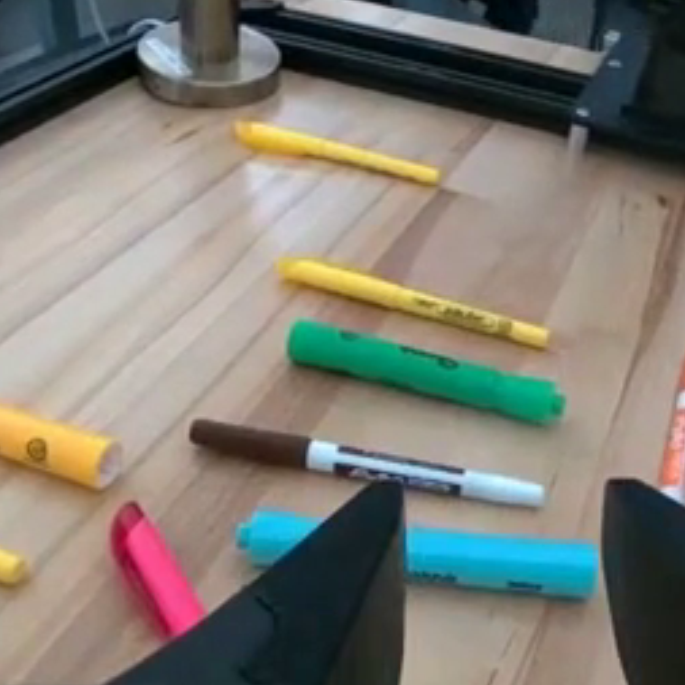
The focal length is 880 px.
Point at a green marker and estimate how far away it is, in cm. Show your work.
Position in the image: (415, 369)
Opposite edges: (291, 339), (565, 407)
Apparent span = sqrt((565 - 291)**2 + (407 - 339)**2) = 282 px
True span ~ 12.1 cm
Depth = focal length * true span / apparent span = 880 * 12.1 / 282 = 37.8 cm
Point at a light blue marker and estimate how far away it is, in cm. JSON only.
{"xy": [542, 567], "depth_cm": 29.8}
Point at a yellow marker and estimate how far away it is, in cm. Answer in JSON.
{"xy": [331, 280], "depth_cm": 43.2}
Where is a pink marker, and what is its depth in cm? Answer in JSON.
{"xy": [150, 569], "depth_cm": 28.6}
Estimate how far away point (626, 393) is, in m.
0.397
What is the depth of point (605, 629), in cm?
29.8
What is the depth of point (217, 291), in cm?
42.9
